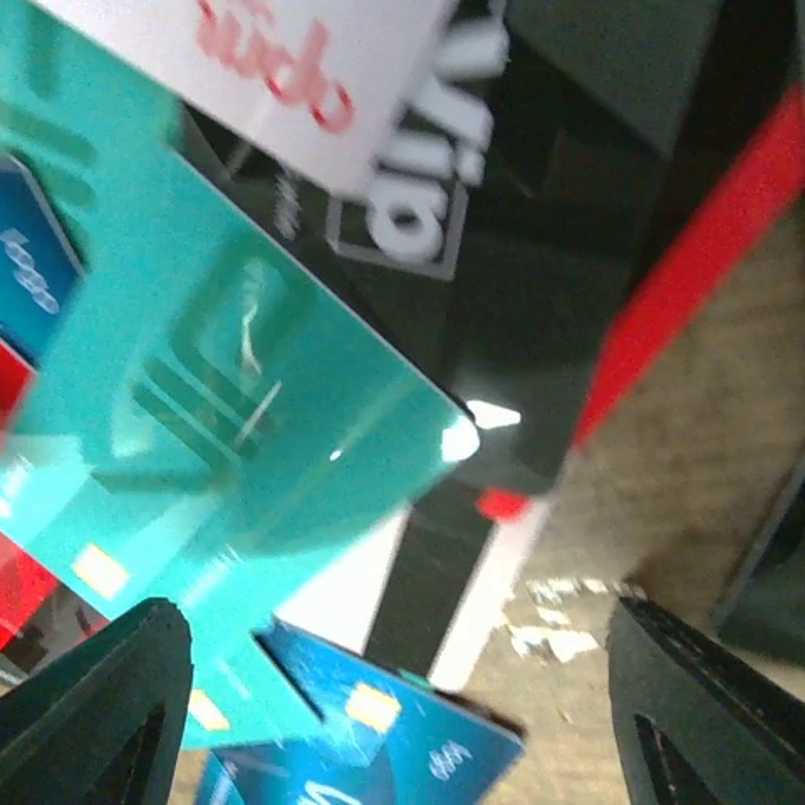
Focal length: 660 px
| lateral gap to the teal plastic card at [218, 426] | left: 1 inch |
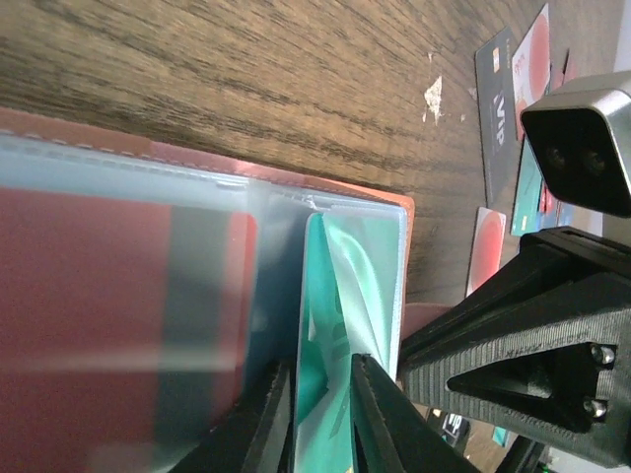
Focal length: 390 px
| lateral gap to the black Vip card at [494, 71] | right: 4 inches |
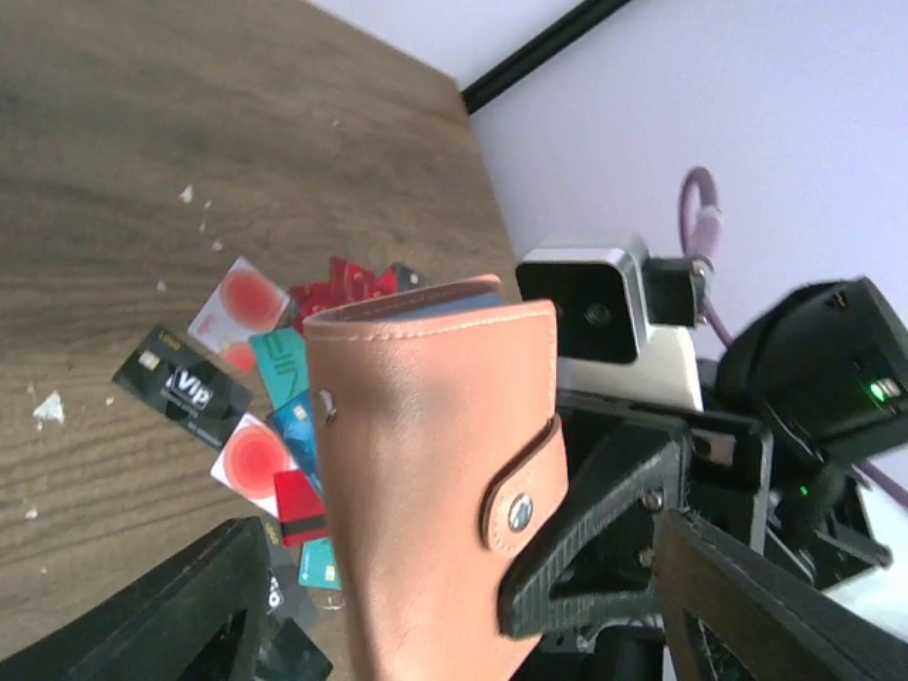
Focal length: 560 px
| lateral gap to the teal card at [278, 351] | left: 6 inches |
